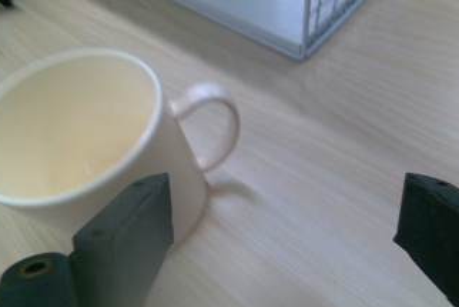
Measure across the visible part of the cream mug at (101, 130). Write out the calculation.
Actual span ≈ 8.5 cm
Endpoints: (68, 229), (128, 54)
Apparent span = sqrt((128 - 68)^2 + (229 - 54)^2) = 185 px
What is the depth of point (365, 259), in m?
0.18
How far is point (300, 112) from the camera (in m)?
0.24
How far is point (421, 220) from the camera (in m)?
0.09
